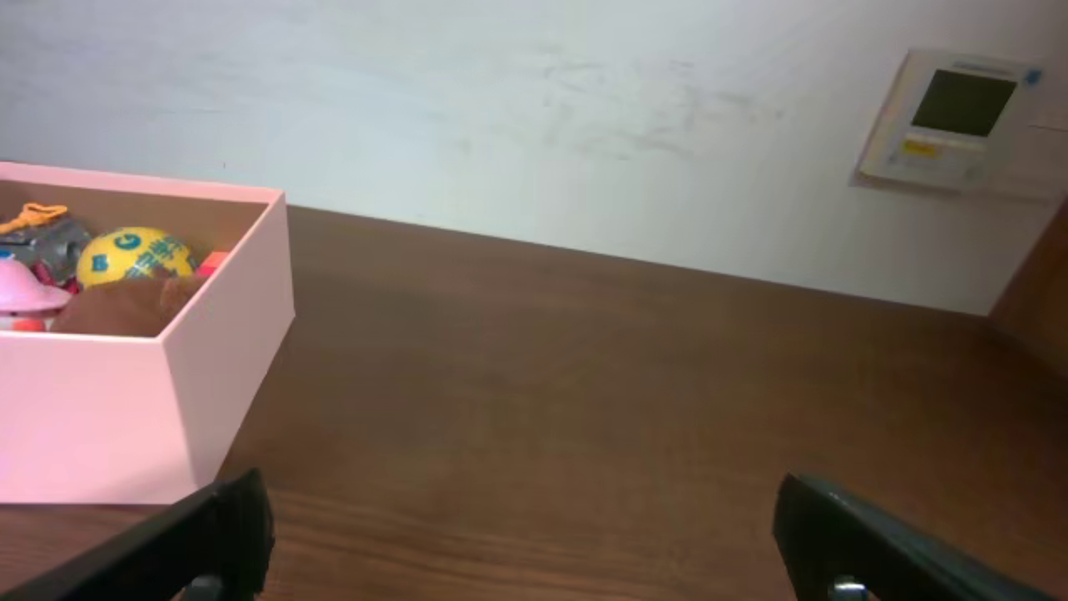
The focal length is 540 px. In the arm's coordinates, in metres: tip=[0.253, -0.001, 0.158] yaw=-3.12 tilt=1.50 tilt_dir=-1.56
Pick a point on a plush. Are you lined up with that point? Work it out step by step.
Plush: pixel (127, 308)
Where the gripper would land if it went straight down: below the picture
Offset right in the picture ≈ -0.203 m
Offset up in the picture ≈ 0.178 m
Picture right, in the arm's axes = (cos(yaw), sin(yaw)) = (cos(-3.12), sin(-3.12)) = (-1.000, -0.022)
Picture up, in the arm's axes = (-sin(yaw), cos(yaw)) = (0.022, -1.000)
Move = offset right × picture right + offset up × picture up = -0.203 × (-1.000, -0.022) + 0.178 × (0.022, -1.000) = (0.207, -0.174) m
Target = tip + move = (0.253, -0.001) + (0.207, -0.174) = (0.460, -0.175) m
Distance to move = √(0.207² + (-0.174)²) = 0.270 m
Lined up (within 0.02 m)? 0.270 ≥ 0.02, so no
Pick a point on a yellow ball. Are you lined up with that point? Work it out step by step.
Yellow ball: pixel (127, 252)
Where the gripper would land if it went straight down: below the picture
Offset right in the picture ≈ -0.244 m
Offset up in the picture ≈ 0.240 m
Picture right, in the arm's axes = (cos(yaw), sin(yaw)) = (cos(-3.12), sin(-3.12)) = (-1.000, -0.022)
Picture up, in the arm's axes = (-sin(yaw), cos(yaw)) = (0.022, -1.000)
Move = offset right × picture right + offset up × picture up = -0.244 × (-1.000, -0.022) + 0.240 × (0.022, -1.000) = (0.249, -0.235) m
Target = tip + move = (0.253, -0.001) + (0.249, -0.235) = (0.502, -0.236) m
Distance to move = √(0.249² + (-0.235)²) = 0.342 m
Lined up (within 0.02 m)? 0.342 ≥ 0.02, so no
